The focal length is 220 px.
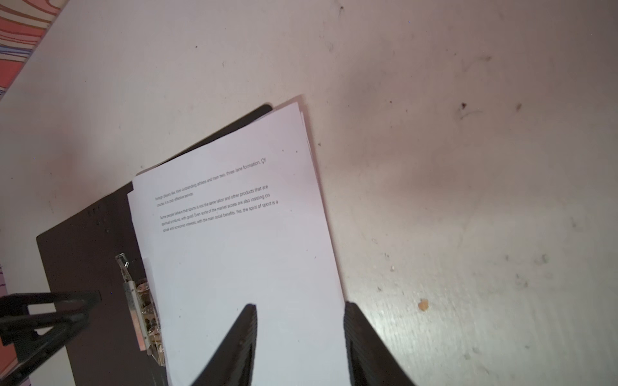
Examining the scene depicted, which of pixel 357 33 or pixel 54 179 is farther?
pixel 54 179

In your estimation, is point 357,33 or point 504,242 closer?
point 504,242

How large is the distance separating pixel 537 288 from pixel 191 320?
27.5 cm

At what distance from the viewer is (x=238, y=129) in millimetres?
181

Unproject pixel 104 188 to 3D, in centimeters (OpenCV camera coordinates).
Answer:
(-24.3, -0.4, 27.1)

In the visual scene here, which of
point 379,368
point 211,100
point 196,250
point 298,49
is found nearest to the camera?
point 379,368

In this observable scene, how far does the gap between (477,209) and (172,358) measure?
12.70 inches

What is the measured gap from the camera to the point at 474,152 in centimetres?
11.9

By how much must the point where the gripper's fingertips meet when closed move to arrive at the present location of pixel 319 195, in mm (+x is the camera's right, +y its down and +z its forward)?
(16, -48, 63)

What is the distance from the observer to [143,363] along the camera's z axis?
27.2cm

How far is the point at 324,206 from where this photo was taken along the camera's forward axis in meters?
0.16

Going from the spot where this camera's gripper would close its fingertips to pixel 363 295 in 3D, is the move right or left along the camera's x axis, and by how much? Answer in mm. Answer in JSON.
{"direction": "right", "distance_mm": 46}

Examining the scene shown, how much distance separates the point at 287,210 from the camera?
169 mm

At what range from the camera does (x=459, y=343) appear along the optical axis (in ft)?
0.43

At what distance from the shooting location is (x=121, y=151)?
0.25 meters

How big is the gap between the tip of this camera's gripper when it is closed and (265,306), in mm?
105

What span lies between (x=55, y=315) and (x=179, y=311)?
97 mm

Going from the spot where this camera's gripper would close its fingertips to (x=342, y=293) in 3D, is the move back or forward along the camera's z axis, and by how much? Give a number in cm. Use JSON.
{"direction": "forward", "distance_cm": 6.3}

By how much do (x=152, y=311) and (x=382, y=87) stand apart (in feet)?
1.04

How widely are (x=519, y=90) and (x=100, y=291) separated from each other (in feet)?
1.53

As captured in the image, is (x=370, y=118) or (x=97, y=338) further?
(x=97, y=338)

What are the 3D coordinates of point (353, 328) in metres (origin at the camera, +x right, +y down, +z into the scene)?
(0.020, 0.046, 0.078)

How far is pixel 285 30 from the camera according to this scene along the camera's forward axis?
0.16m

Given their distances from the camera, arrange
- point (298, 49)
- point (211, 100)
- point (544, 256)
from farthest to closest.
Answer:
1. point (211, 100)
2. point (298, 49)
3. point (544, 256)

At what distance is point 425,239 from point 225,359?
12.3cm

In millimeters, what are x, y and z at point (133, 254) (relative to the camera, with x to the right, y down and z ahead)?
(-196, 70, 258)

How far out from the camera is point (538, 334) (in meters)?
0.12
